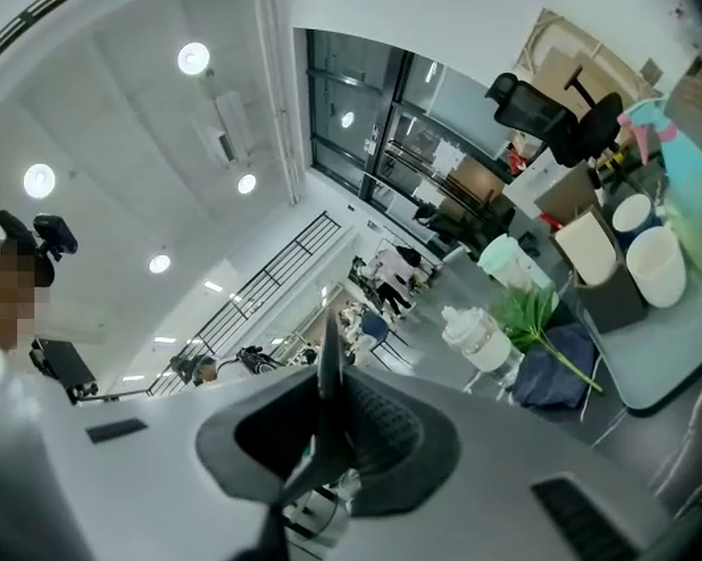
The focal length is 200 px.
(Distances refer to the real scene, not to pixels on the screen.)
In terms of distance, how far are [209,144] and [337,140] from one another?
2.711 m

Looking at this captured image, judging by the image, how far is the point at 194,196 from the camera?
3.118 m

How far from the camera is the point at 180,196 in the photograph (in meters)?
2.895

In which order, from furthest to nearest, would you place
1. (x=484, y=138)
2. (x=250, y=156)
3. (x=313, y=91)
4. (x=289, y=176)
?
(x=289, y=176) > (x=250, y=156) > (x=313, y=91) > (x=484, y=138)

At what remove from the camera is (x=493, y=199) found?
2870 mm

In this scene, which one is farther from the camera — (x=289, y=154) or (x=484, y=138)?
(x=289, y=154)

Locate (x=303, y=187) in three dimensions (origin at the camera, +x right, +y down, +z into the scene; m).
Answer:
(-1.294, -2.645, 5.191)

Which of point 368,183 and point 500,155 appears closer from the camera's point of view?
point 500,155

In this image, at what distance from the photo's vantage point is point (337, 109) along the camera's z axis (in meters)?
3.190

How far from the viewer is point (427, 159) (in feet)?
10.261

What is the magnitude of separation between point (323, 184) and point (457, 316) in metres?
5.133

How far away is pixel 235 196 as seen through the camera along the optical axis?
3927 millimetres

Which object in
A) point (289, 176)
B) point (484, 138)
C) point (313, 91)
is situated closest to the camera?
point (484, 138)

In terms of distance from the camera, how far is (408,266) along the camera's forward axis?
4348 mm

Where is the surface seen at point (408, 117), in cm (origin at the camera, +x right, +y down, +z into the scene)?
(101.5, -264.1, 266.6)

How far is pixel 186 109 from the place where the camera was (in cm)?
201.2

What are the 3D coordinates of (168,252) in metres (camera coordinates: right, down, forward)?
(-3.856, -0.563, 3.228)

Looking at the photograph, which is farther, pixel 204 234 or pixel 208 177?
pixel 204 234

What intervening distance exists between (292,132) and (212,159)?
1897 millimetres

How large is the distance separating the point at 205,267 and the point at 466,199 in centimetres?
590.5

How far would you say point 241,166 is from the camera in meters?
3.622

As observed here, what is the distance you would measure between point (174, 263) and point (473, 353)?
5191mm

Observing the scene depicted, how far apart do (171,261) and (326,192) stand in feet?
13.515
